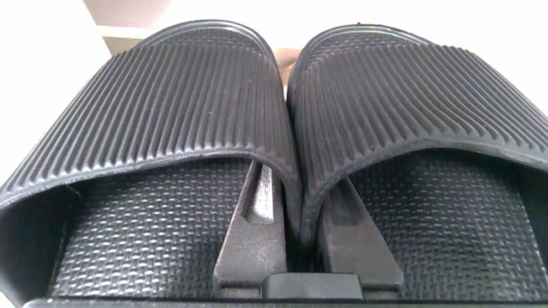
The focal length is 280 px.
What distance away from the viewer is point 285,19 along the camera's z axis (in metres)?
0.292

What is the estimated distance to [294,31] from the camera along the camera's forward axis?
288 millimetres

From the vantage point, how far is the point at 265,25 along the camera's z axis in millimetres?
287

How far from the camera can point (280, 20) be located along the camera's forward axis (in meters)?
0.291

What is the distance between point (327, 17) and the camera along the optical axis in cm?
29.5

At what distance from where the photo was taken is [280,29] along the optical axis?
0.946 ft

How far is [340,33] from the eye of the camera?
0.160 metres
